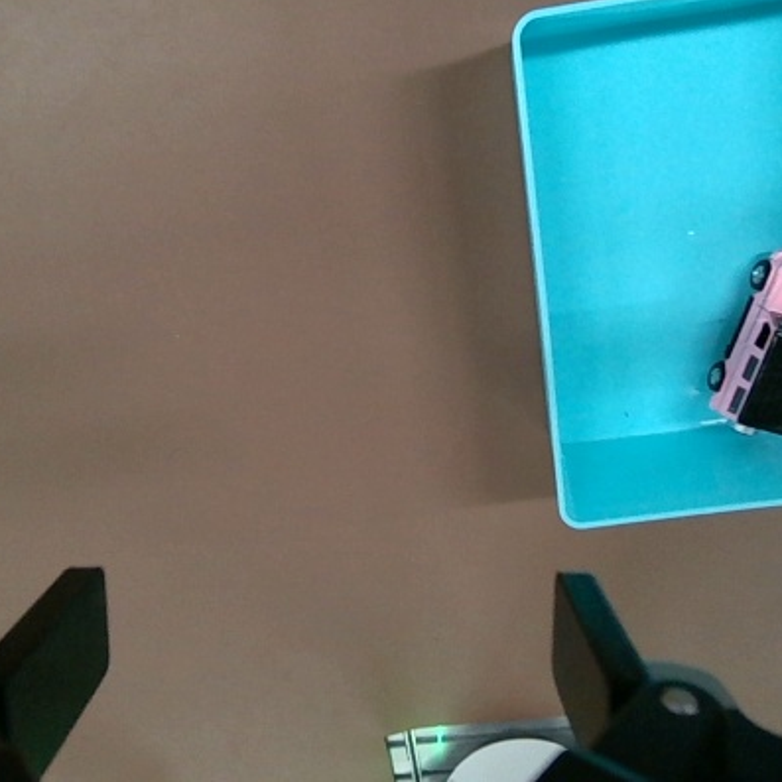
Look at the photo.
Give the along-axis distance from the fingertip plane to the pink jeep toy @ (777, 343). 33.2 cm
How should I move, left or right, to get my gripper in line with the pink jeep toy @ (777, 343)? right
